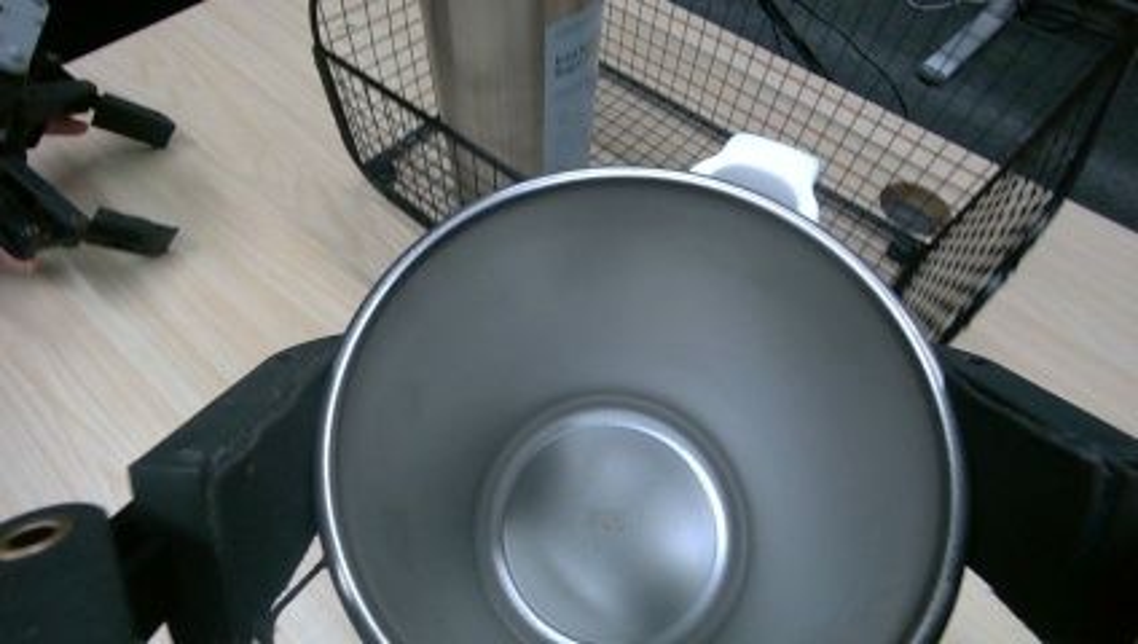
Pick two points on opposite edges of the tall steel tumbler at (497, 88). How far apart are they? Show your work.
Real size ≈ 8.0 cm
Edges: (436, 88), (594, 88)
Apparent size = 594 - 436 = 158 px
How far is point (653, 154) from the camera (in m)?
0.414
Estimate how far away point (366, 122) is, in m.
0.410
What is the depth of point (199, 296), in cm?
34.2
